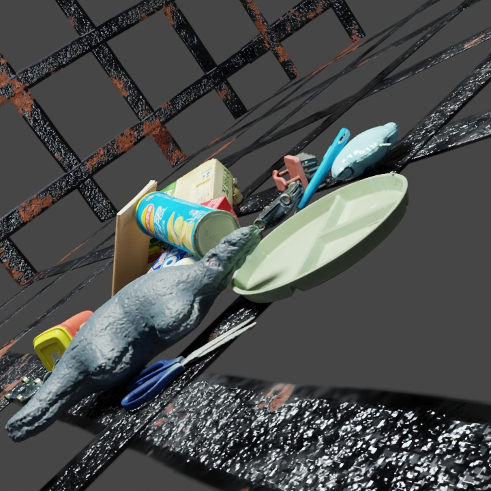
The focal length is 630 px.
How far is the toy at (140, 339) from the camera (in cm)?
73.5
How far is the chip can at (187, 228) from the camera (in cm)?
87.9
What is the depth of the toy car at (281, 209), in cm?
93.9
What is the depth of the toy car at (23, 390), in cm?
92.6
